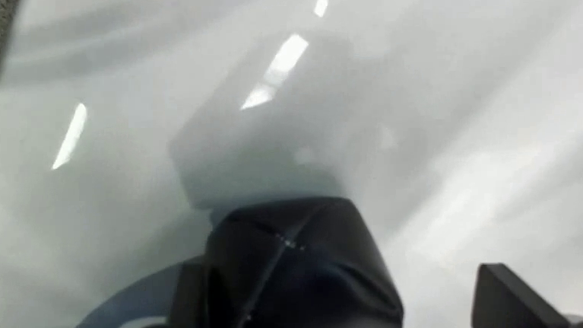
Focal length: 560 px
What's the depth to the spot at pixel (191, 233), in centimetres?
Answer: About 17.1 cm.
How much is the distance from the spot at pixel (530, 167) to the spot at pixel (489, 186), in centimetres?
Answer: About 1.3 cm.
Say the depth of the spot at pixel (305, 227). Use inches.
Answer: About 6.0 in.
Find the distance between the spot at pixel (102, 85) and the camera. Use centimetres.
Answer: About 13.3 cm.
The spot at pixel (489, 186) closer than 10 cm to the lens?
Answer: No.
